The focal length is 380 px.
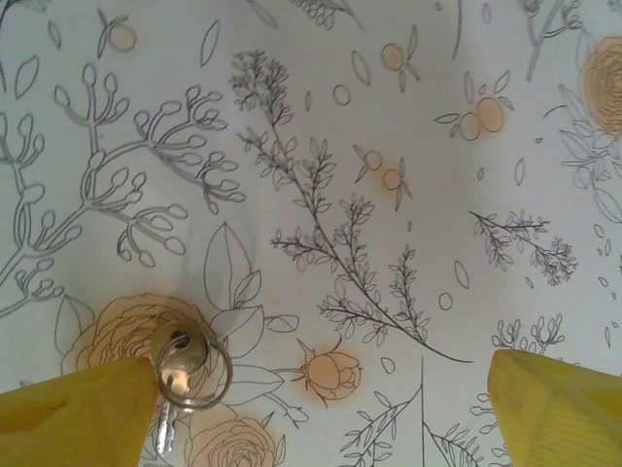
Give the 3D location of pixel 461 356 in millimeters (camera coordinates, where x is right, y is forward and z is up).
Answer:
(54, 138, -45)

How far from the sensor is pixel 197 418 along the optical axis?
0.113 m

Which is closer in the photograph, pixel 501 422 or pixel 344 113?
pixel 501 422

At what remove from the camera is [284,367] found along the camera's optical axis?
12.0 centimetres

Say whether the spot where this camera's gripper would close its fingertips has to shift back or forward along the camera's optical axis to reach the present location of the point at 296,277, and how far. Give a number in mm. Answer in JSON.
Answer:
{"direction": "forward", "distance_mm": 26}

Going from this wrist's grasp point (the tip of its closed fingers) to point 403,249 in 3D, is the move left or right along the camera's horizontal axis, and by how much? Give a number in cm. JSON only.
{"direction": "right", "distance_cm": 2.9}

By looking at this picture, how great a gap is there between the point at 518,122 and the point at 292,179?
90mm

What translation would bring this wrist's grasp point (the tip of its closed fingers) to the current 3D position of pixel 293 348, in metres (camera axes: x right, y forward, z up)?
(-0.008, 0.027, -0.002)

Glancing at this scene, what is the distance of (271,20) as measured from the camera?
0.113m

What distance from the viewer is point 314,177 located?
4.70 inches

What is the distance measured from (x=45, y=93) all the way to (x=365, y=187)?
0.307 ft

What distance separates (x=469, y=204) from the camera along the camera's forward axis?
0.136 metres

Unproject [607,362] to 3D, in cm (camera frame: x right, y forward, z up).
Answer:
(12.5, 16.0, -5.5)

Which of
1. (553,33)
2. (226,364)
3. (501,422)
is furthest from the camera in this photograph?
(553,33)

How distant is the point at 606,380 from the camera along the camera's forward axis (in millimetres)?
73

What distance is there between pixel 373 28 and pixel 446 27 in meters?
0.028

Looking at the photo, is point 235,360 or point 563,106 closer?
point 235,360

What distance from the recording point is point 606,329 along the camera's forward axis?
15.9cm

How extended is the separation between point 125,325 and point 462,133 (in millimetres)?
125

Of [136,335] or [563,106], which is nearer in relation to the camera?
[136,335]

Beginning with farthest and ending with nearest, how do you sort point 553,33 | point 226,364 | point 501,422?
point 553,33 → point 226,364 → point 501,422

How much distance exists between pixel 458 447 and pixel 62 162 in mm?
161

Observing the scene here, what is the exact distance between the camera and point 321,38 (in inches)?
4.64

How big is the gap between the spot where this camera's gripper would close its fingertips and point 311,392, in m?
0.034

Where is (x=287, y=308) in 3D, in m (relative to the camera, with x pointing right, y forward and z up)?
(-0.009, 0.119, -0.023)

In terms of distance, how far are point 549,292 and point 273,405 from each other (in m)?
0.115

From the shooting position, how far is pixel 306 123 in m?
0.118
